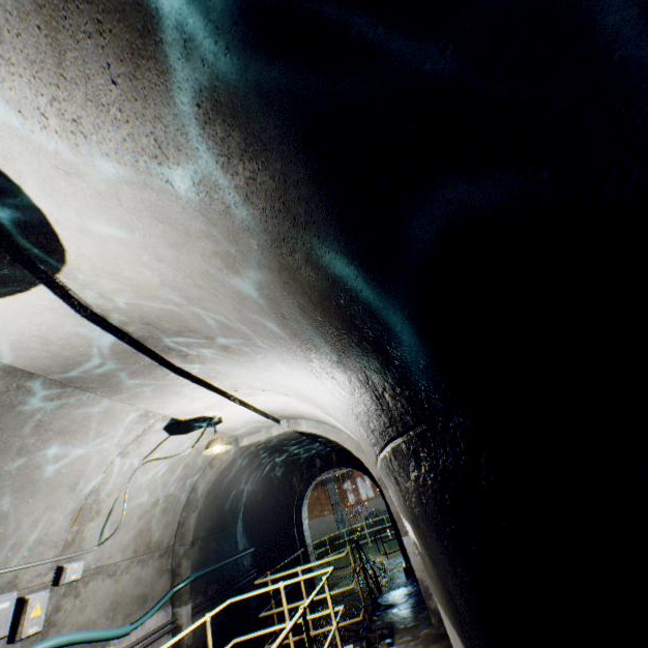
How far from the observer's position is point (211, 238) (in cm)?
150

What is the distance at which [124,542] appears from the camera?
207 inches

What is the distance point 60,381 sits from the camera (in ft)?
10.2

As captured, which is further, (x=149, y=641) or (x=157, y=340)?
(x=149, y=641)

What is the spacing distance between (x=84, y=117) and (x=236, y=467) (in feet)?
27.0

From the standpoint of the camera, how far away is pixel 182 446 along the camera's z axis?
19.1ft

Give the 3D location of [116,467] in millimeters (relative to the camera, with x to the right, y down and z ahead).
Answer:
(-2970, 2057, 4778)

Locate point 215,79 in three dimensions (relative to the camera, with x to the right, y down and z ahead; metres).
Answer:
(-0.33, -0.75, 1.02)

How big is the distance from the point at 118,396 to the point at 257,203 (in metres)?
3.46

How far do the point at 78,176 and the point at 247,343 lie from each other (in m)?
1.46

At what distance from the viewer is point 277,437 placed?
308 inches

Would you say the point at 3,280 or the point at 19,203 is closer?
the point at 19,203

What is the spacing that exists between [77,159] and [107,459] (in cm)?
448

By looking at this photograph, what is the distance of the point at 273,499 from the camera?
40.5 ft

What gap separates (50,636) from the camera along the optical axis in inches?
157

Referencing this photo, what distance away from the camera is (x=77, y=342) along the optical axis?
267 cm

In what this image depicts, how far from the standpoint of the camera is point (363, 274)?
43.3 inches

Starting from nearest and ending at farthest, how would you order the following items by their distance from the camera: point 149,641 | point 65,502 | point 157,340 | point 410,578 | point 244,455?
point 157,340, point 65,502, point 149,641, point 244,455, point 410,578

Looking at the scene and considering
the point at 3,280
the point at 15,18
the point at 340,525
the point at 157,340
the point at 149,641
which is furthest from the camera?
the point at 340,525

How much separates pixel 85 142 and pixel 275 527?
44.1 feet

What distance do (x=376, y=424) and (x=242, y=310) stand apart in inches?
39.0

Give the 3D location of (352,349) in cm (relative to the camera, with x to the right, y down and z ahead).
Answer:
(12, 10, 131)
